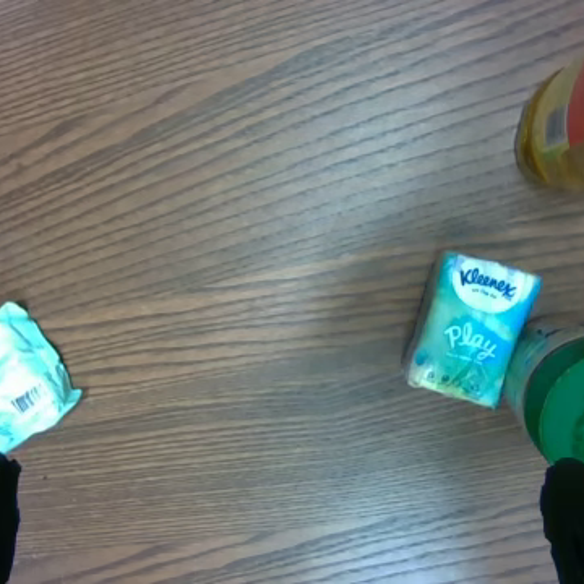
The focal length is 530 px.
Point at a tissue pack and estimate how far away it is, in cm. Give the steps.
Location: (479, 297)
Endpoints: (447, 394), (491, 262)
Size in the image = √((491 − 447)² + (394 − 262)²) = 139 px
Physical size ≈ 7.3 cm
Distance = focal length × physical size / size in the image = 530 × 7.3 / 139 = 27.8 cm
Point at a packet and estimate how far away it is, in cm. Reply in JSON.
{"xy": [7, 367], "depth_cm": 33.5}
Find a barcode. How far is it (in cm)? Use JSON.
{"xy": [558, 115], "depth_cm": 22.0}
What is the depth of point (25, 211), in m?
0.337
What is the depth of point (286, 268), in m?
0.312
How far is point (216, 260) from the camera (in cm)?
31.9
